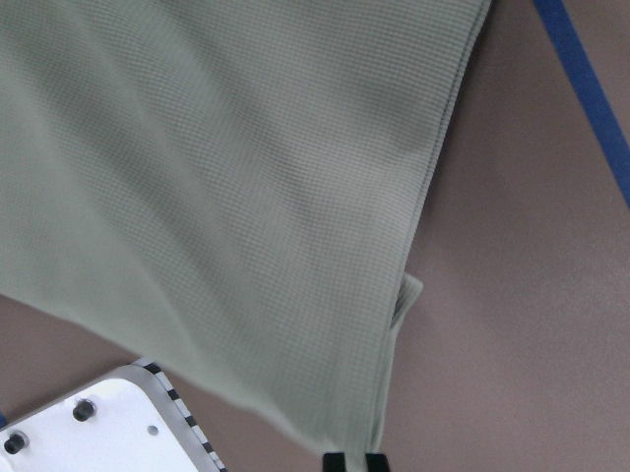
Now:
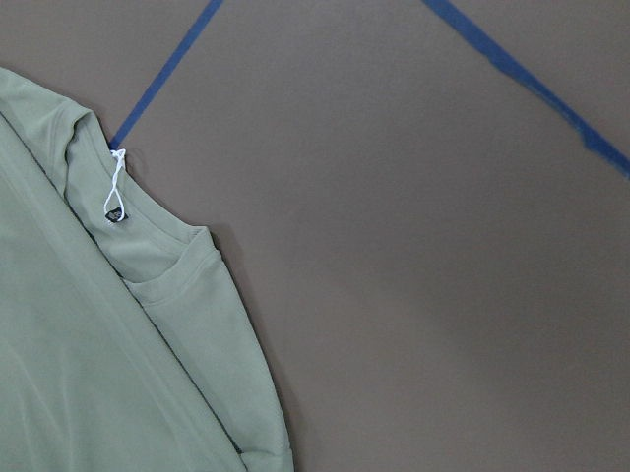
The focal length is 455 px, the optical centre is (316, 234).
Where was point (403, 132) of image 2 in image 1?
out of view
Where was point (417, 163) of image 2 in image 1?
out of view
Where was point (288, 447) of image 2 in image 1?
out of view
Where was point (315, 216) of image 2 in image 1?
out of view
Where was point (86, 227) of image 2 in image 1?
out of view
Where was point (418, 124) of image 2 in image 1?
out of view
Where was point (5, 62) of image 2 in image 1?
out of view
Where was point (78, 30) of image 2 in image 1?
out of view
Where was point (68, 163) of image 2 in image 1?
out of view
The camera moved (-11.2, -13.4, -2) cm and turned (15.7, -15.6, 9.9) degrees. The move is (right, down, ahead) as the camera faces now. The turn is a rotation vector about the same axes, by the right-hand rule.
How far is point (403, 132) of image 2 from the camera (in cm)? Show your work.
Same point in image 1: out of view, so can't triangulate
Estimated depth ≈ 28.6 cm
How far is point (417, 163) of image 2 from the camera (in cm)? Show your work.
Same point in image 1: out of view, so can't triangulate
Estimated depth ≈ 28.3 cm
